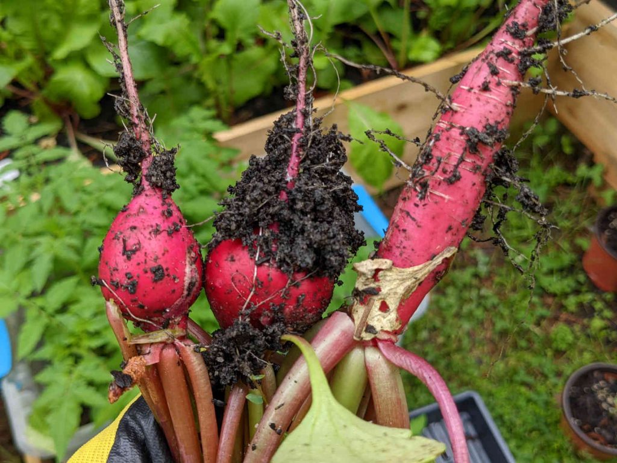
[INFO] estimated width of the dried beige leaf at column 387, row 292: 1 in.
[INFO] the clump of dark soil at column 303, row 207 width, estimated: 2 in.
[INFO] camera-to-dried beige leaf at column 387, row 292 distance: 10 in.
